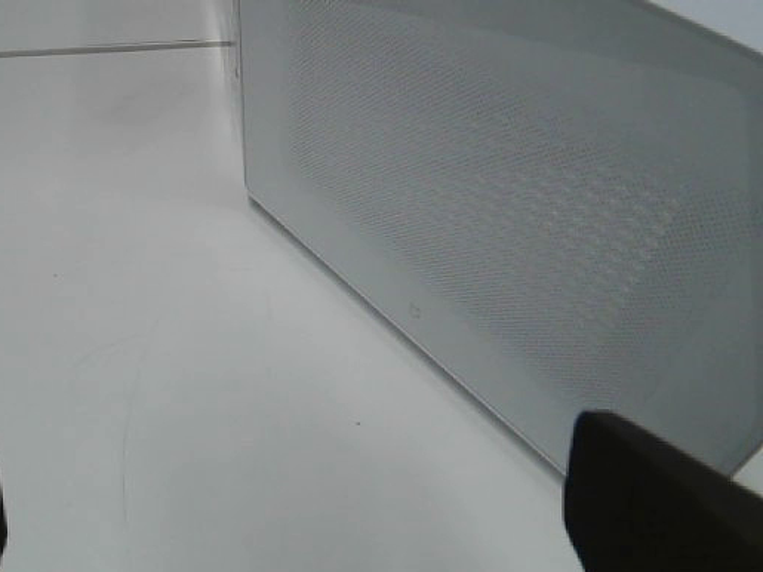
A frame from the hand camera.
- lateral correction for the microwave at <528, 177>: right by 11.0 centimeters
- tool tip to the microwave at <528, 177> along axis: 22.2 centimeters
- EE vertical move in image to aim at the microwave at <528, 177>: up
